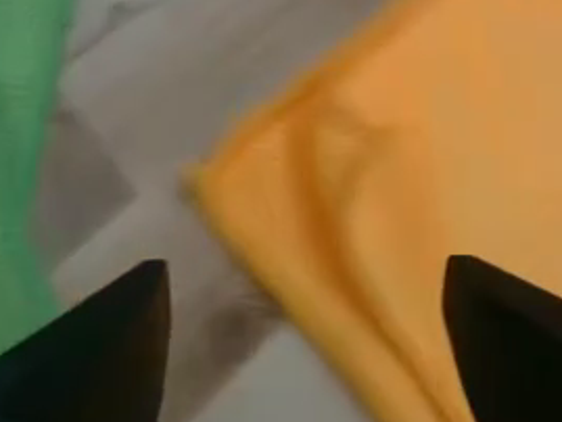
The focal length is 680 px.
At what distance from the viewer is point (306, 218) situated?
0.160 m

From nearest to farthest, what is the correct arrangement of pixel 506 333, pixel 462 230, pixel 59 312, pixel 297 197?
pixel 506 333
pixel 59 312
pixel 297 197
pixel 462 230

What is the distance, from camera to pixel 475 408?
99 mm

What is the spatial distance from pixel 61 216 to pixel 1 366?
0.240 ft

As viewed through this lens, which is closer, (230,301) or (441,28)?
(230,301)

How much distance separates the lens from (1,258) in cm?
12.9

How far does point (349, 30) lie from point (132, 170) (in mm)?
70

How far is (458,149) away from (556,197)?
36mm

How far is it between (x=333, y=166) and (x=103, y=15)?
0.063 metres

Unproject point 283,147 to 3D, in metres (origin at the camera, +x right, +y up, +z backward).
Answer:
(0.000, 0.015, -0.160)

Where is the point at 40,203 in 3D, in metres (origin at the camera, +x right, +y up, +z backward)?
(-0.049, 0.002, -0.136)

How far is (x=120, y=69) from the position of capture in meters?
0.147

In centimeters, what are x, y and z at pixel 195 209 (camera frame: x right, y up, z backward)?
(-1.9, 0.0, -15.1)

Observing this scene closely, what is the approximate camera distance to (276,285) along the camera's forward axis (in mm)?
155

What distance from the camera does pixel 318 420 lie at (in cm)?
15.7

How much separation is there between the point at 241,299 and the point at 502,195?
0.083 m

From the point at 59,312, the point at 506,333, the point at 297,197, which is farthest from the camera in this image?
the point at 297,197

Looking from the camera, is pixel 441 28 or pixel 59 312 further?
pixel 441 28

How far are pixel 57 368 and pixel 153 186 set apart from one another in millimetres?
82

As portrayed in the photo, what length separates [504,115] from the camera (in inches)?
7.66

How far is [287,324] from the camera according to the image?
0.157 metres

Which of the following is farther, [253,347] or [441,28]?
[441,28]

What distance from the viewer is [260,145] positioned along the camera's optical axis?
15.8cm
